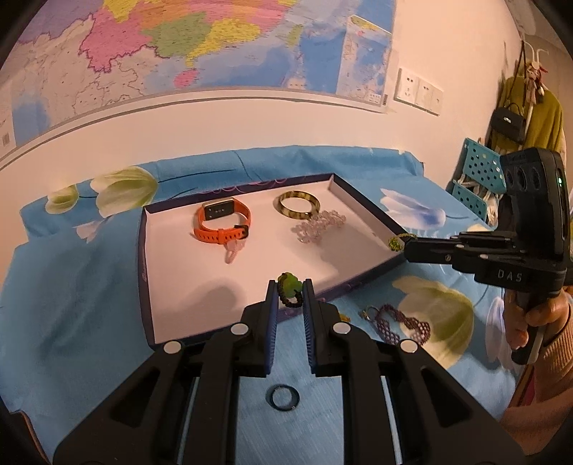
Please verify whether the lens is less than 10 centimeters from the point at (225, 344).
yep

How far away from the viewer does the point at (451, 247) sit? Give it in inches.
Maybe 5.6 inches.

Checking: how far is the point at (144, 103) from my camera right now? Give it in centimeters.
I'd say 23.8 centimeters.

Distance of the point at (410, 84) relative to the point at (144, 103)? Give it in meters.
Close to 0.583 meters.

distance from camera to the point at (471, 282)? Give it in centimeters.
About 23.3 centimeters from the camera.

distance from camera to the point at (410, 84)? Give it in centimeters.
I'd say 40.4 centimeters.

